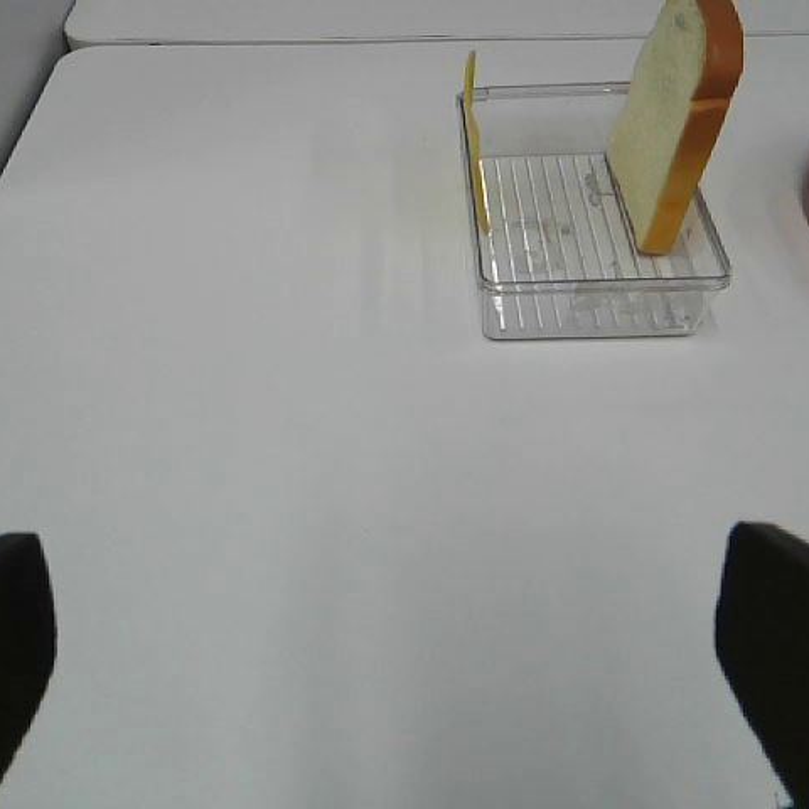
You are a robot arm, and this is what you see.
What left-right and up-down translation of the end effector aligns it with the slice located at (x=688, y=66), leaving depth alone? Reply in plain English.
6.6 in right and 2.5 in up.
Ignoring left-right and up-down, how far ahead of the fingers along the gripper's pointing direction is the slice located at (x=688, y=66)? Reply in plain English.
Around 14.7 in to go.
